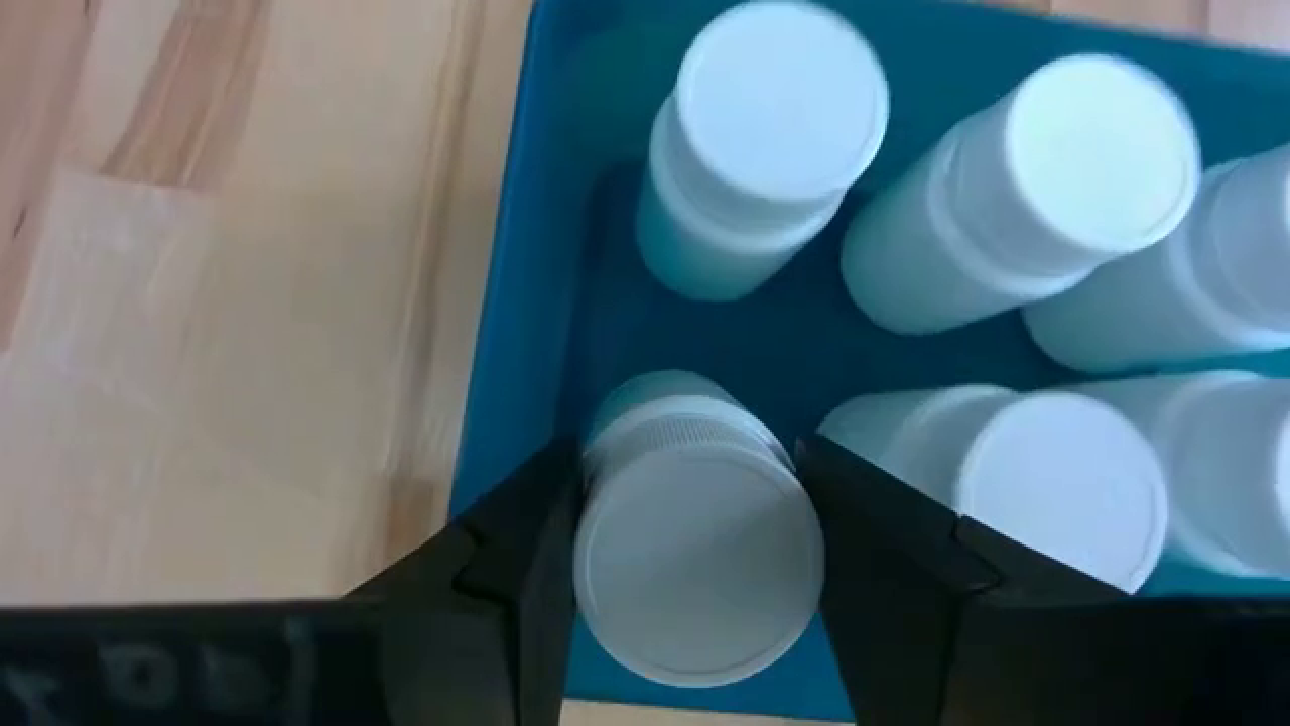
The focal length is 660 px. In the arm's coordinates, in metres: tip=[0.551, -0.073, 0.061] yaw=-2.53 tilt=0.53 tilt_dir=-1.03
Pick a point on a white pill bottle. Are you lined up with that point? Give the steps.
White pill bottle: at (694, 545)
Where the gripper would land: (701, 471)
Gap right in the image ~ -0.003 m
Gap up in the image ~ -0.010 m
Image right, in the arm's axes = (cos(yaw), sin(yaw)) = (cos(-2.53), sin(-2.53)) = (-0.819, -0.574)
Image up, in the arm's axes = (-sin(yaw), cos(yaw)) = (0.574, -0.819)
Move = gap right * image right + gap up * image up = -0.003 * (-0.819, -0.574) + (-0.010) * (0.574, -0.819) = (-0.003, 0.010) m
New position = tip + move = (0.551, -0.073) + (-0.003, 0.010) = (0.548, -0.063) m
Distance to move = sqrt((-0.003)**2 + 0.010**2) = 0.010 m
Lined up (within 0.02 m)? 0.010 < 0.02, so yes
